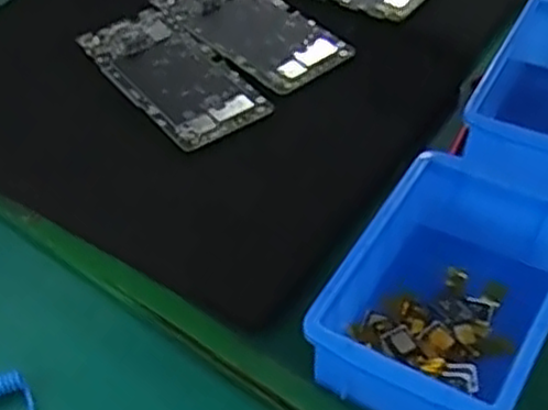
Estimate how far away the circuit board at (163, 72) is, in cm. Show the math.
Edges: (77, 40), (272, 111)
True size ≈ 14.8 cm
Size in the image = √((272 - 77)² + (111 - 40)²) = 208 px
Focal length ≈ 760 px
Distance = focal length × true size / size in the image = 760 × 14.8 / 208 = 54.1 cm
